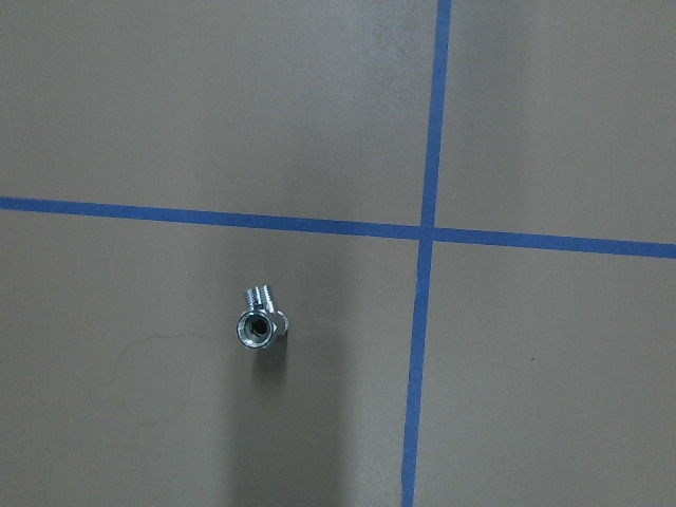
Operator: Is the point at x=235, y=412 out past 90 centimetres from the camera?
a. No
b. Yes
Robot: a
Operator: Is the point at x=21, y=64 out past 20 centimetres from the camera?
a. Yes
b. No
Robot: a
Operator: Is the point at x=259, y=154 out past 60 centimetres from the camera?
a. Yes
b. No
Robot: b
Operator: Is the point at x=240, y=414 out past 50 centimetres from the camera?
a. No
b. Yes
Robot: a
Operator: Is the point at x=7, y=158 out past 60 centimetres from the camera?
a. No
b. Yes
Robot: a
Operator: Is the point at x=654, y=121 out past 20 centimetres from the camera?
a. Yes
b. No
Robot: a
